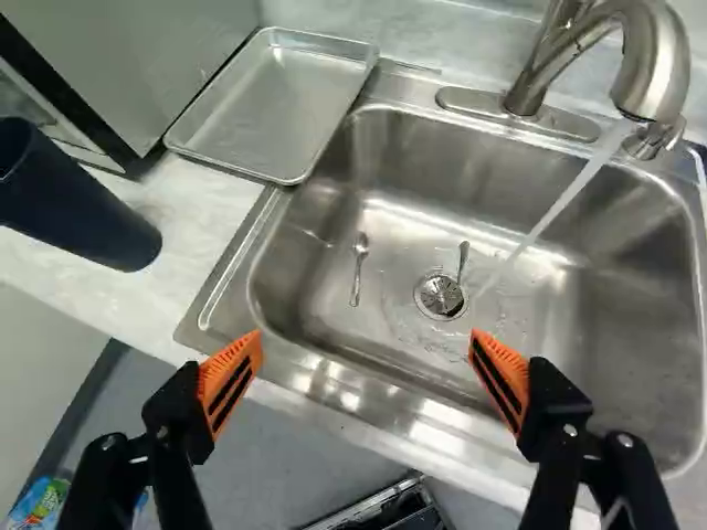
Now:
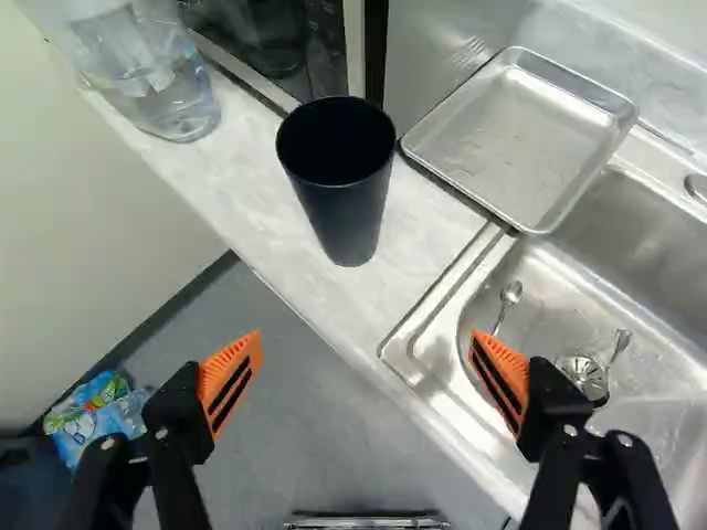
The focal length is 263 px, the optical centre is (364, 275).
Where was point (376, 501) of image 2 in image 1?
[356, 487]
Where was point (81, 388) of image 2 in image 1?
[20, 504]
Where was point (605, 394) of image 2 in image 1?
[460, 301]
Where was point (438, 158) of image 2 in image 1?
[210, 146]
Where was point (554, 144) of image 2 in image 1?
[316, 102]
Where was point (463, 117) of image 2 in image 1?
[232, 103]
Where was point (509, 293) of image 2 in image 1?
[357, 245]
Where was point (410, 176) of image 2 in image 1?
[188, 170]
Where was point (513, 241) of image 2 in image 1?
[291, 196]
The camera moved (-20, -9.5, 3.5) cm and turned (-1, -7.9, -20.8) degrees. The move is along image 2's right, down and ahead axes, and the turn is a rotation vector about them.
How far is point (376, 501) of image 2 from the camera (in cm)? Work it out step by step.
Match in image 1: (356, 487)
Lens distortion: small
With the camera's turn undone = (356, 487) rotated by (1, 7.9, 20.8) degrees = (319, 467)
Disparity in x = 319 − 376 = -57 px
Pixels from centre = 319 − 364 = -45 px
Depth = (focal length × move right − pixels from centre × move ahead) ÷ disparity = (263 × (-20) − (-45) × 3.5) ÷ (-57) = (-5260 − (-157.5)) ÷ (-57) = -5102.5 ÷ (-57) = 89.5 cm
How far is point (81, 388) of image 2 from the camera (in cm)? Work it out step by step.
Match in image 1: (20, 504)
Lens distortion: too large to triangulate
Depth by eye ≈ 88.3 cm
